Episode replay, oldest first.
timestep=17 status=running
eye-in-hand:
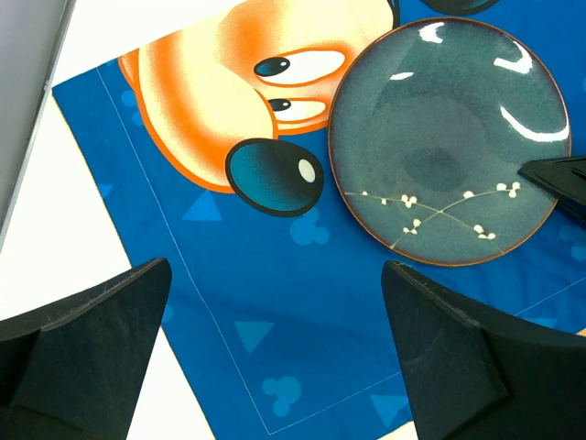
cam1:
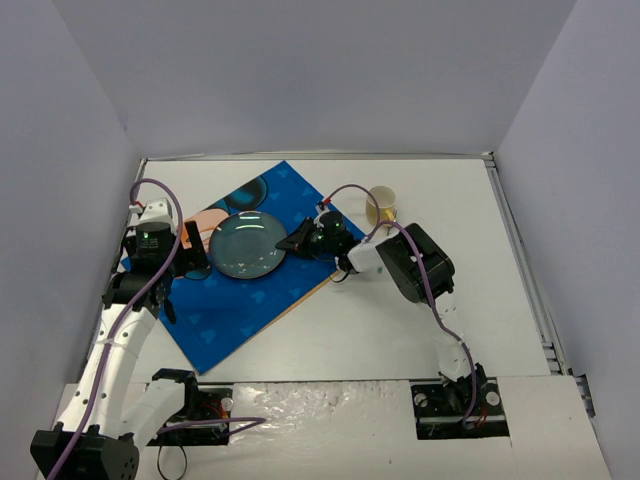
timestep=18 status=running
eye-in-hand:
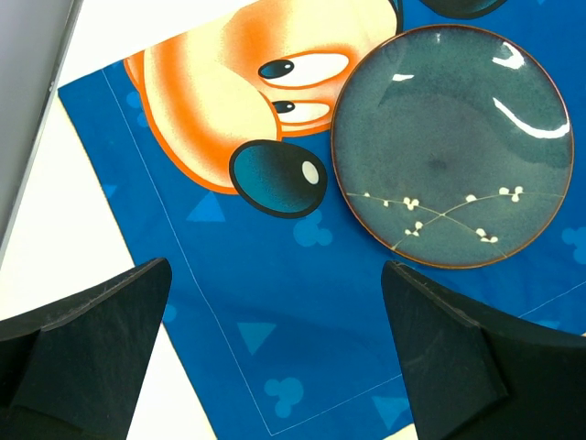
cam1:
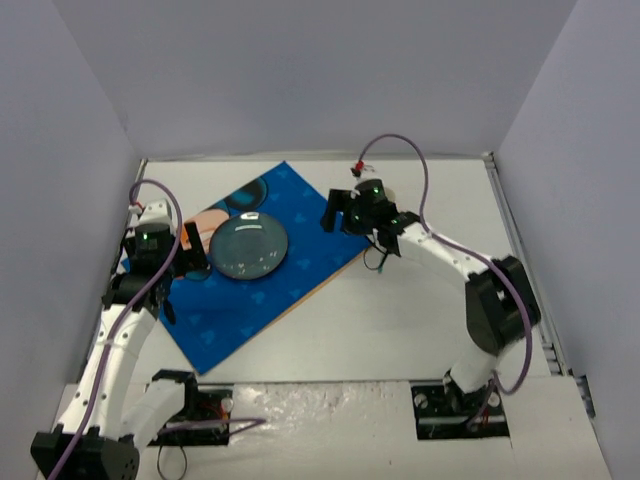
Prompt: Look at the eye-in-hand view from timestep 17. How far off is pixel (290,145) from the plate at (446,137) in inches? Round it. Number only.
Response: 6

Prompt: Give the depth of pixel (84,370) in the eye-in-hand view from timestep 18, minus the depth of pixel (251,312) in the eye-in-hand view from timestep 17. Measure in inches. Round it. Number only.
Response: -9

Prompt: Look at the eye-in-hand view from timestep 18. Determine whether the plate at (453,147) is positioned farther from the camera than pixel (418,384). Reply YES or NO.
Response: YES

